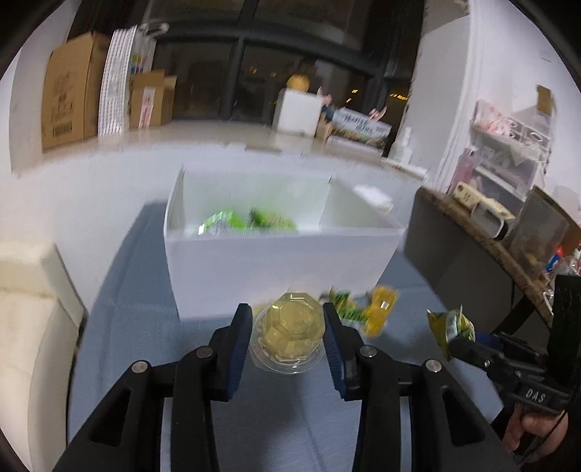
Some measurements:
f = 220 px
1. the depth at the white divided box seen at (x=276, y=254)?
The distance from the camera to the white divided box seen at (x=276, y=254) is 21.5 cm.
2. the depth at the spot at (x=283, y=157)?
The distance from the camera to the spot at (x=283, y=157) is 50.0 cm.
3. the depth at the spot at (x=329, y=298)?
The distance from the camera to the spot at (x=329, y=298) is 27.2 cm.
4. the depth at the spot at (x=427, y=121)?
The distance from the camera to the spot at (x=427, y=121) is 64.7 cm.
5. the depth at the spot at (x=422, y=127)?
The distance from the camera to the spot at (x=422, y=127) is 67.9 cm.
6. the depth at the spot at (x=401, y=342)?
The distance from the camera to the spot at (x=401, y=342) is 26.8 cm.
